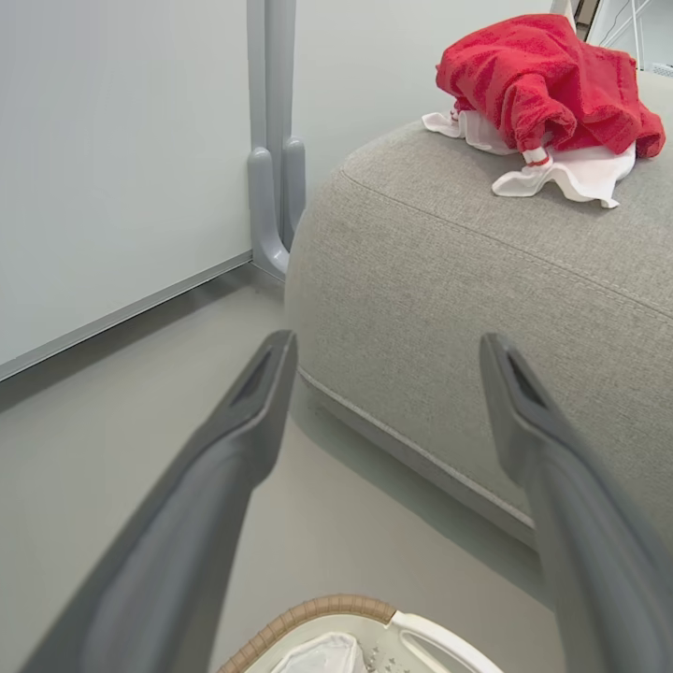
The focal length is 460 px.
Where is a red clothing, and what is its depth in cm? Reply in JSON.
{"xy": [543, 82], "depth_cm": 31.6}
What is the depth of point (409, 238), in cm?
35.6
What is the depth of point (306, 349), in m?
0.463
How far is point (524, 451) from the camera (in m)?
0.084
